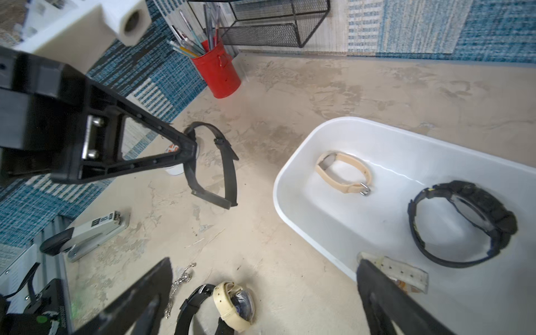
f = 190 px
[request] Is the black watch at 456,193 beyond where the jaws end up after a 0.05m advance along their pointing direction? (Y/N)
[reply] Y
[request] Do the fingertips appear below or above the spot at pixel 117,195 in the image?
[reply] The fingertips appear below the spot at pixel 117,195 in the image.
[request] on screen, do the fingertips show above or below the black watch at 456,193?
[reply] The fingertips appear below the black watch at 456,193 in the frame.
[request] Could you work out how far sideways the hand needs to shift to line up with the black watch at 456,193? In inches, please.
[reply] My estimate is 7.7in to the right.
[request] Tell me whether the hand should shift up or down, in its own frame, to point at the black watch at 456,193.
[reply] It's down in the gripper's frame.
